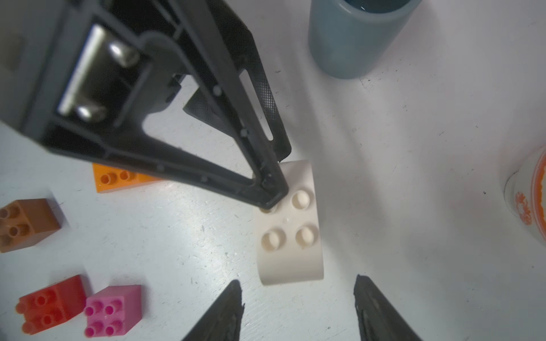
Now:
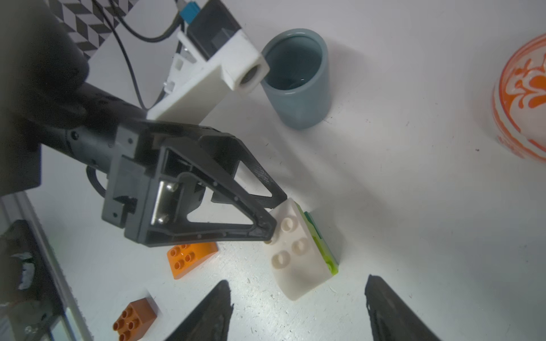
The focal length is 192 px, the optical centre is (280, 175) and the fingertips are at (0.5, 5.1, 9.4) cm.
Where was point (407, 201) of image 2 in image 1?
[403, 214]
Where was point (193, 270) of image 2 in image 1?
[128, 189]
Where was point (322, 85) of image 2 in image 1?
[388, 32]
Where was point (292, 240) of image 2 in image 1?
[298, 223]
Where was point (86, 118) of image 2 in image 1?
out of view
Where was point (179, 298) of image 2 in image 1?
[101, 217]
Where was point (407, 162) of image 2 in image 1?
[421, 174]
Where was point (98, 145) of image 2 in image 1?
out of view
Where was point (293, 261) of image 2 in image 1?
[289, 247]
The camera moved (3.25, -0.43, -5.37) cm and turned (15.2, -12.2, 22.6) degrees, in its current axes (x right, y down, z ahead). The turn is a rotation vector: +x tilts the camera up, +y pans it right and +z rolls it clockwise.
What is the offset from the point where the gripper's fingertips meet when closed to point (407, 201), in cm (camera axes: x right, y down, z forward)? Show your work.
Same point in image 1: (403, 214)
Lens distortion: small
With the camera's turn undone = (403, 214) rotated by (-15.2, 12.2, -22.6) degrees = (501, 208)
Shift in x = 501 - 407 = 94 px
Pixels from centre = 501 - 280 = 221 px
Depth = (focal length * move right - pixels from centre * move ahead) / shift = (192 * 3.25 - 221 * (-5.37)) / 94 = (624 - (-1186.77)) / 94 = 1810.77 / 94 = 19.3 cm
Right of the camera = (x - centre x) * depth / focal length = (407 - 280) * 19.3 / 192 = 12.8 cm
Down from the camera = (y - centre y) * depth / focal length = (201 - 175) * 19.3 / 192 = 2.6 cm
From the fingertips = (right, down, depth) - fingertips = (12.8, 2.6, 19.3) - (0.5, 5.1, 9.4) = (12.3, -2.5, 9.9) cm
Between the fingers? no
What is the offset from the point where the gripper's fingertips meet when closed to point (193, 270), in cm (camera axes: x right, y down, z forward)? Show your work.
Same point in image 1: (128, 189)
Lens distortion: small, but non-square pixels can throw off triangulation
Estimated depth: about 23.8 cm
Right of the camera: about -10.9 cm
Down from the camera: about 11.0 cm
From the fingertips = (right, down, depth) - fingertips = (-10.9, 11.0, 23.8) - (0.5, 5.1, 9.4) = (-11.4, 5.9, 14.4) cm
Between the fingers? no
